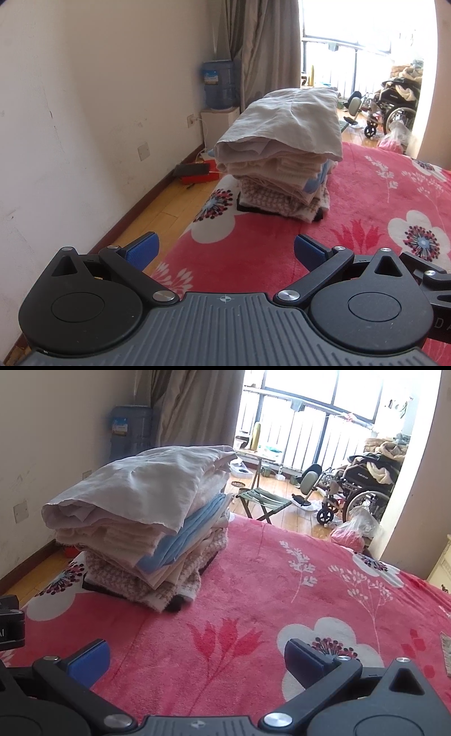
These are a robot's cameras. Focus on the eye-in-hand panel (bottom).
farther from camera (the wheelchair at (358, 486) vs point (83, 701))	The wheelchair at (358, 486).
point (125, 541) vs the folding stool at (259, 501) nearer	Point (125, 541).
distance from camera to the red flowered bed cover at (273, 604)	57.1 cm.
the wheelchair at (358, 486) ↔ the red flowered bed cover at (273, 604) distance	188.8 cm.
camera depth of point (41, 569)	119.8 cm.
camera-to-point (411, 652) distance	52.2 cm.
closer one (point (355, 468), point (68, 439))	Point (68, 439).
